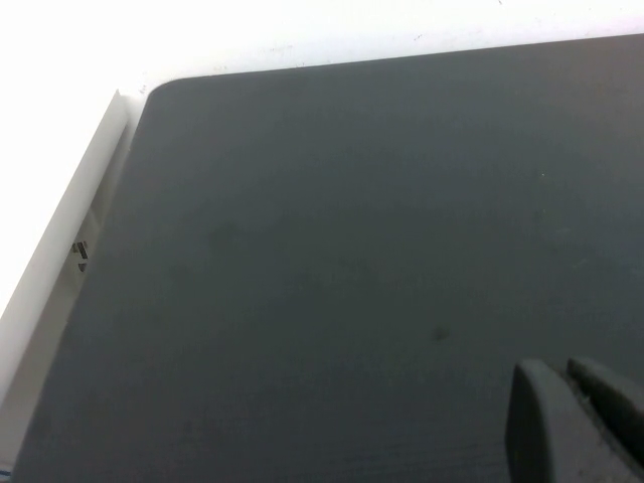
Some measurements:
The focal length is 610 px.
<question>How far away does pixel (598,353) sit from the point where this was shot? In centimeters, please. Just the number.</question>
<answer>29.8</answer>
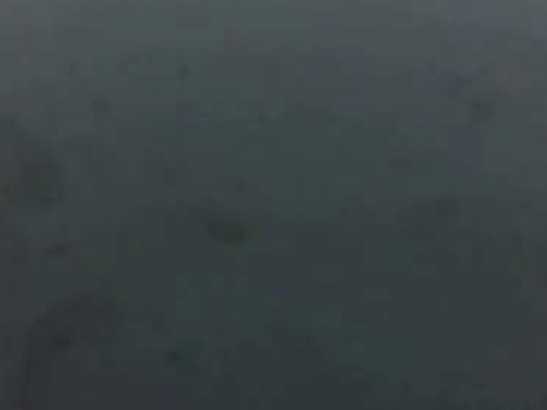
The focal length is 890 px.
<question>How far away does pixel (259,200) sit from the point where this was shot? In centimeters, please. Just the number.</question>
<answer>35.8</answer>
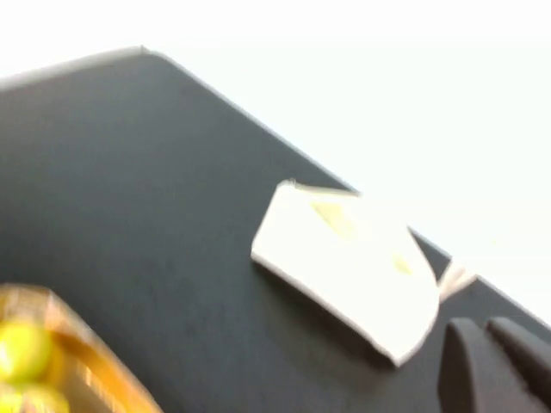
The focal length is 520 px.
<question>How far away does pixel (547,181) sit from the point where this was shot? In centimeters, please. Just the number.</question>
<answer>61.0</answer>
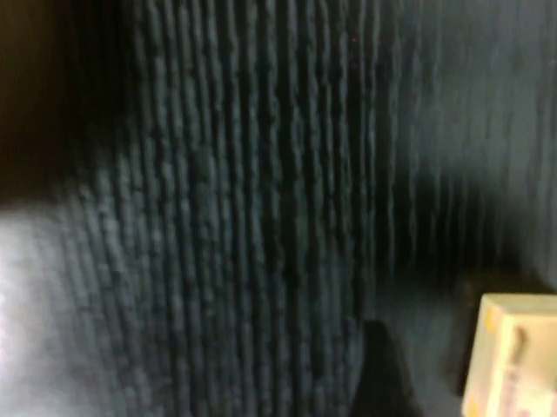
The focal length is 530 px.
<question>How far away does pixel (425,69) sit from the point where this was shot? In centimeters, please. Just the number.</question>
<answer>12.4</answer>
